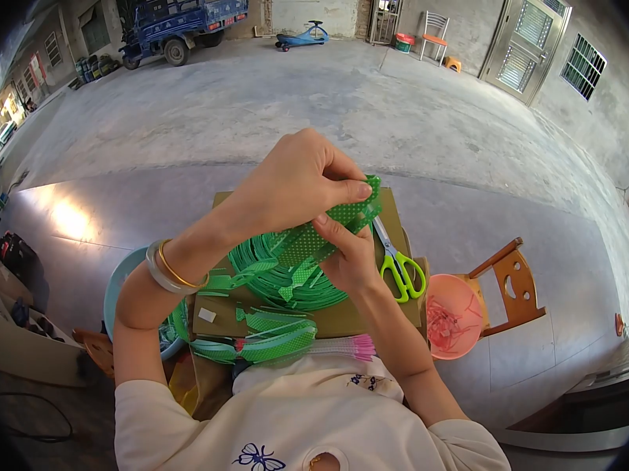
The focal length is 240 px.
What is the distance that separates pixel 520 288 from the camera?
483 mm

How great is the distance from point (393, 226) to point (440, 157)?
4.131ft

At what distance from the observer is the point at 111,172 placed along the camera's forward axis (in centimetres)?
137.3

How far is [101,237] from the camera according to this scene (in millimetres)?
1054

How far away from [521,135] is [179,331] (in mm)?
3211

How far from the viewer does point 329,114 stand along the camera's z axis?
1.629m

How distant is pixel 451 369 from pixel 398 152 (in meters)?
1.285

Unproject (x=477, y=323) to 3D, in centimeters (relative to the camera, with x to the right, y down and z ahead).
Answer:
(46.6, 25.2, 54.3)

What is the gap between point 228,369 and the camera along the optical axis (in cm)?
41.6

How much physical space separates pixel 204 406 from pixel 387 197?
581 millimetres

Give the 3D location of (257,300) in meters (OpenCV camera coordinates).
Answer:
(-0.109, 0.123, 0.436)

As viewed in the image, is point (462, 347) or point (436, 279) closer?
point (462, 347)

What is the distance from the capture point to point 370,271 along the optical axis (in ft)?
0.736

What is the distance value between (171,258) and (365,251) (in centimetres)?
16.4

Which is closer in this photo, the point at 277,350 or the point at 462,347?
the point at 277,350

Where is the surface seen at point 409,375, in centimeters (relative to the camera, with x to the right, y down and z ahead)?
(13.9, 20.5, 29.0)

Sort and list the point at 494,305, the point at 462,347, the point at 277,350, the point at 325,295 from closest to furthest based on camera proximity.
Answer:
1. the point at 277,350
2. the point at 325,295
3. the point at 462,347
4. the point at 494,305

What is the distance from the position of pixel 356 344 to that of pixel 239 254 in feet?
0.872

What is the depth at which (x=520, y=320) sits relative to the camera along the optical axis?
47.0 cm

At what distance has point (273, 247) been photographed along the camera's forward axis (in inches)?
9.28

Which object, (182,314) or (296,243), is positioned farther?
(182,314)

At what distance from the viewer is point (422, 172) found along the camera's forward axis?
1.344 m

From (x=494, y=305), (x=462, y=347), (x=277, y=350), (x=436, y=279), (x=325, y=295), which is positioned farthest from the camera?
(x=494, y=305)
